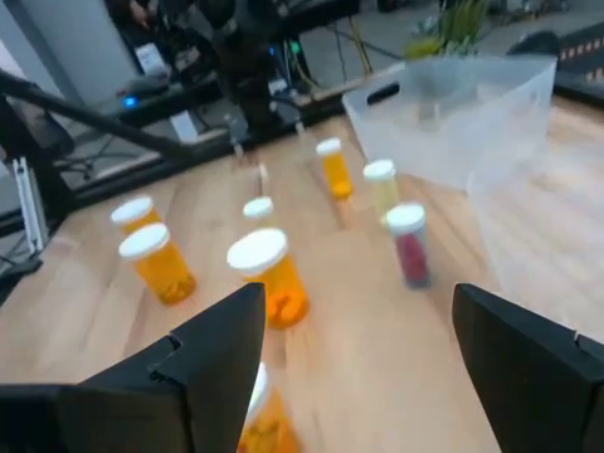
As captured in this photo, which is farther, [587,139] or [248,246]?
[587,139]

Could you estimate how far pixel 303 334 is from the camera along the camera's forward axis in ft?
0.98

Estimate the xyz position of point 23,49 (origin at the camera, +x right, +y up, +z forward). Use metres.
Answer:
(-2.772, 1.765, 4.209)

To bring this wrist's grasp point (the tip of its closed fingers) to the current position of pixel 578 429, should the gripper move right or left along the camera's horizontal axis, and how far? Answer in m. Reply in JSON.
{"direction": "right", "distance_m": 0.025}

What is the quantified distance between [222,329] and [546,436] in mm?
60

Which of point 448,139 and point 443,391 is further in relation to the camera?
point 448,139

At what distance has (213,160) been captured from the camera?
68.4cm

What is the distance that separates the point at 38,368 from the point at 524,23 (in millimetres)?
4820

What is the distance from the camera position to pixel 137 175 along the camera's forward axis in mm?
692

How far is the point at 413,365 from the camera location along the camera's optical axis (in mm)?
248

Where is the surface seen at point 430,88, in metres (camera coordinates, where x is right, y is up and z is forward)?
(0.166, 0.177, 0.511)

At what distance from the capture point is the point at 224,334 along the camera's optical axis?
2.97 inches

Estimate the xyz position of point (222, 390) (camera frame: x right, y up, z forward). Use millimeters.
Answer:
(-14, -30, 75)

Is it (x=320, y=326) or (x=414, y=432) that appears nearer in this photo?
(x=414, y=432)

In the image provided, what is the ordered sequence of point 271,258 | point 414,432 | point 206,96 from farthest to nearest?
point 206,96
point 271,258
point 414,432

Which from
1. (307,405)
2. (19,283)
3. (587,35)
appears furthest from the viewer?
(587,35)

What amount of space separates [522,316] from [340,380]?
0.641ft

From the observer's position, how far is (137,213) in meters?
0.42

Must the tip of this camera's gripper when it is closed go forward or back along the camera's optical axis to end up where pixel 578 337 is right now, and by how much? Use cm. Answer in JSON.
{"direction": "back", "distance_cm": 3.9}

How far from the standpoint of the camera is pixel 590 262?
0.872 feet

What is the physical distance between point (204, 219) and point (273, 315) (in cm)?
24.3

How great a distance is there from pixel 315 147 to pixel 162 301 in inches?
12.43

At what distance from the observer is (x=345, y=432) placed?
228 mm

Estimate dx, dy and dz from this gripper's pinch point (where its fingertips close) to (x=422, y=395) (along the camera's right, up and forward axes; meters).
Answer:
(0.052, -0.079, 0.121)

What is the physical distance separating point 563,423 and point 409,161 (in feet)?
1.26

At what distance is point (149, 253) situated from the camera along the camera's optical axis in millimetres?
354

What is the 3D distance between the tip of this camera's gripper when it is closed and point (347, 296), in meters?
0.21
